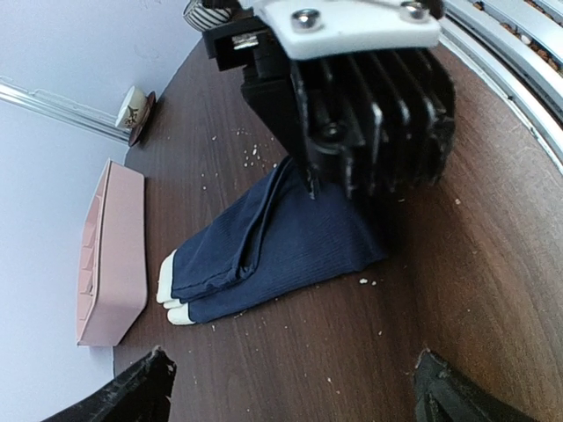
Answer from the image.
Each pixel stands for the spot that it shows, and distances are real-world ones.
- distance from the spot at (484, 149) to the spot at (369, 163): 0.114 m
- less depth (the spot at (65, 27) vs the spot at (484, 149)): the spot at (484, 149)
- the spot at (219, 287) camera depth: 0.236 m
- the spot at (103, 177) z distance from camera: 0.512 m
